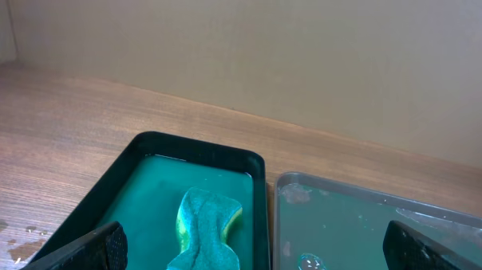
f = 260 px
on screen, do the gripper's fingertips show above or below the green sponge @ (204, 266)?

above

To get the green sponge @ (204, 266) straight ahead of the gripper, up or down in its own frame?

down

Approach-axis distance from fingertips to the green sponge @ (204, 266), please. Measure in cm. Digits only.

8.8

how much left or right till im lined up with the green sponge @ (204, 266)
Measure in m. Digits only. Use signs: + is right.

-0.045

